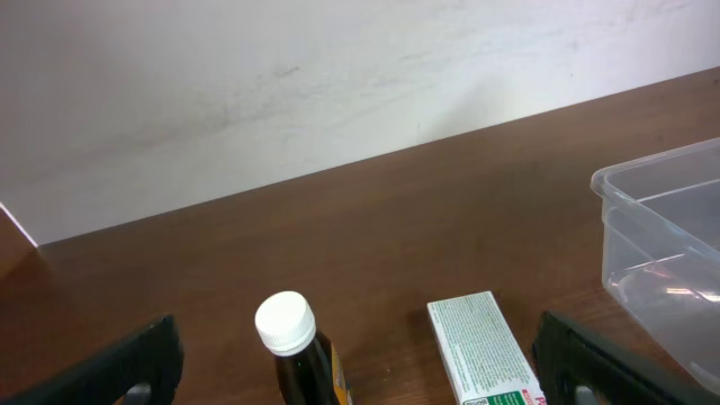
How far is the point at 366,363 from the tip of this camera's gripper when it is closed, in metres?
0.216

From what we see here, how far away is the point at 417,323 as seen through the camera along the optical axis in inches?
12.33

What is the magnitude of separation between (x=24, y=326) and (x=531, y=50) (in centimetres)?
81.4

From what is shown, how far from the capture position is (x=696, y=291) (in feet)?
0.657

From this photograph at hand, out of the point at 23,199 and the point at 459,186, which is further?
the point at 23,199

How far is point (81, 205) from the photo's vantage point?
640 millimetres

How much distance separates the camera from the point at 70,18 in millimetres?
508

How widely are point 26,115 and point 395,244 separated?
606 millimetres

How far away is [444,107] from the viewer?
617 mm

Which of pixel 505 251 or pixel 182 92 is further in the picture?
pixel 182 92

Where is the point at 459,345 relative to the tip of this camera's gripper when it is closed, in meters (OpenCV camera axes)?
(0.069, 0.065, 0.158)

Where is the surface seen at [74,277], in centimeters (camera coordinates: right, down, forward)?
(-42.1, 10.8, 53.2)

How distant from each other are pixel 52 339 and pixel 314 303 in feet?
1.047

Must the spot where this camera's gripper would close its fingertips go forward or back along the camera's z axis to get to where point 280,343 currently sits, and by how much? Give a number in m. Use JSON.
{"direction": "forward", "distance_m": 0.075}

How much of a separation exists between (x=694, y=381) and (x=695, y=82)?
0.590 metres

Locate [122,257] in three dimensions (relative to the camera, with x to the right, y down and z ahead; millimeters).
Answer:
(-361, 80, 547)

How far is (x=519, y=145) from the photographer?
21.69 inches

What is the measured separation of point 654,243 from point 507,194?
233 millimetres

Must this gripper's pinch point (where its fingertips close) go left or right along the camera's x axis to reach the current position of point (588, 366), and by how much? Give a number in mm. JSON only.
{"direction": "right", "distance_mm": 47}

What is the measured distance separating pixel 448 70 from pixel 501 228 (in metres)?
0.312

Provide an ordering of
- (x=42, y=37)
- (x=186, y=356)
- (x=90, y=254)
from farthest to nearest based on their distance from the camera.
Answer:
(x=90, y=254), (x=42, y=37), (x=186, y=356)

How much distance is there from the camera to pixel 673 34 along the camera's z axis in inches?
23.41

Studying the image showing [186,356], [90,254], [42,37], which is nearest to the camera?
[186,356]

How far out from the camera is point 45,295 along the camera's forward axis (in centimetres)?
50.6

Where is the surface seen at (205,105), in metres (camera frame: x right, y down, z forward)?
(-0.248, -0.157, 0.579)

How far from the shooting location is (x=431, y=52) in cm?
57.4

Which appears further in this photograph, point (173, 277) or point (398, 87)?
point (398, 87)
